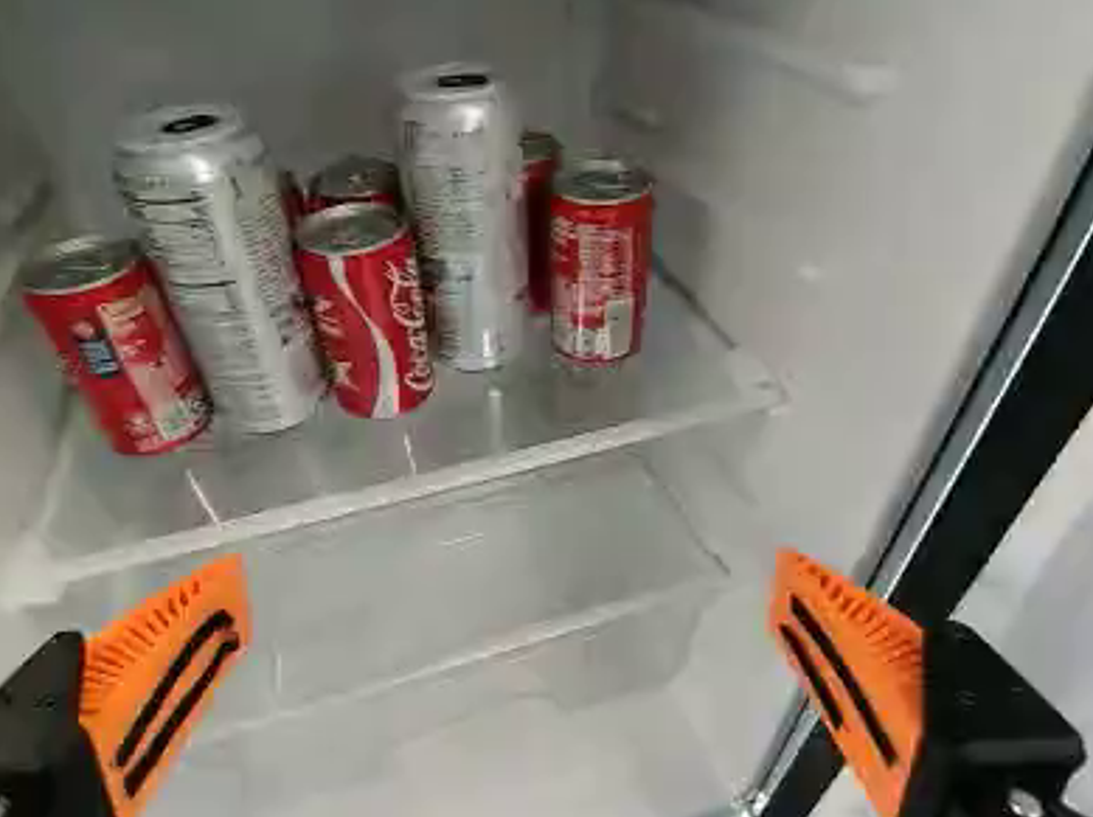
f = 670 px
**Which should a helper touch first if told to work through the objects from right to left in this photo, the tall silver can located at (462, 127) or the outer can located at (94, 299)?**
The tall silver can

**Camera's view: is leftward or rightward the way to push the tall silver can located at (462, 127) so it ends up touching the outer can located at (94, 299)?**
Leftward

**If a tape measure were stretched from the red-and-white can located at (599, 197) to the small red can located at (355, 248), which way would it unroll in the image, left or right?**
Left

